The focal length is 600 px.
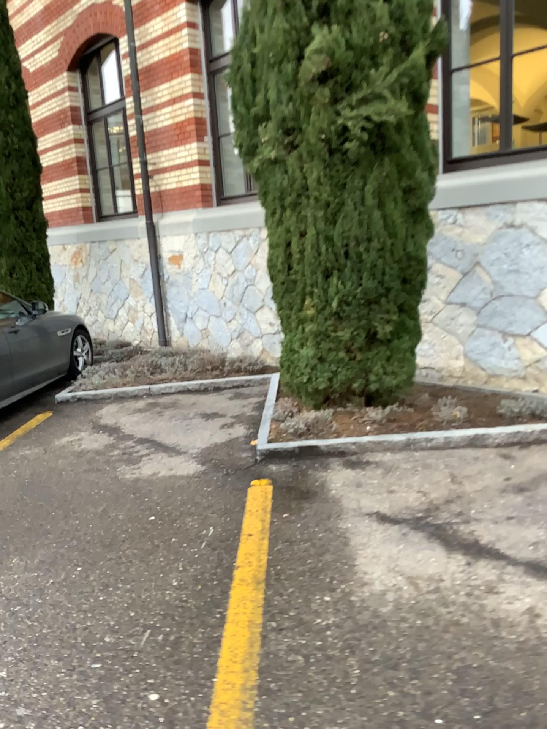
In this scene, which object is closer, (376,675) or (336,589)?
(376,675)

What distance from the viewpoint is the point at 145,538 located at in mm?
3092

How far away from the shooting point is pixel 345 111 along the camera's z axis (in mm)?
3623

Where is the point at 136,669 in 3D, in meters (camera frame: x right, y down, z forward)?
(-0.48, 1.10, 2.11)

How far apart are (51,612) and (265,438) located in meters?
1.92

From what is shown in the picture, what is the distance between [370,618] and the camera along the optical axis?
89.4 inches

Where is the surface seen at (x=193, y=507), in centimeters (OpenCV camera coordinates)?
(-45, 86, 343)

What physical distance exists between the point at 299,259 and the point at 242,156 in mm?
826

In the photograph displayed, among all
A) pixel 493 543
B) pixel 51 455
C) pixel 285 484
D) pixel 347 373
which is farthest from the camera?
pixel 51 455

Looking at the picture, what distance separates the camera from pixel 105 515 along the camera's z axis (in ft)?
11.2

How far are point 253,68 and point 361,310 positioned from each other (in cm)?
174

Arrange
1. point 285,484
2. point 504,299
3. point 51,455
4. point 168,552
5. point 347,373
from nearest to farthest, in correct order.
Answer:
point 168,552 → point 285,484 → point 347,373 → point 51,455 → point 504,299

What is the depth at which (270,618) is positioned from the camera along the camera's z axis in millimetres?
2330

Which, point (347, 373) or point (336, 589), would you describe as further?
point (347, 373)

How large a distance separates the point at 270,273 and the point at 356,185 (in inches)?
35.0

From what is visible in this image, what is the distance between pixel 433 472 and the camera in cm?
356

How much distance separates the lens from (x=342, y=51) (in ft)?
11.7

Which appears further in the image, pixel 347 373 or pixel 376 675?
pixel 347 373

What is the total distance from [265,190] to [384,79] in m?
1.03

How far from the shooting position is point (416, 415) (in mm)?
4254

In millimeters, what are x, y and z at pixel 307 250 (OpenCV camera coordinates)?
(236, -705, 4004)

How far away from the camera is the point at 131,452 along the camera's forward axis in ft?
14.4

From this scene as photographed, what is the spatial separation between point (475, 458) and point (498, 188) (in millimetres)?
2221
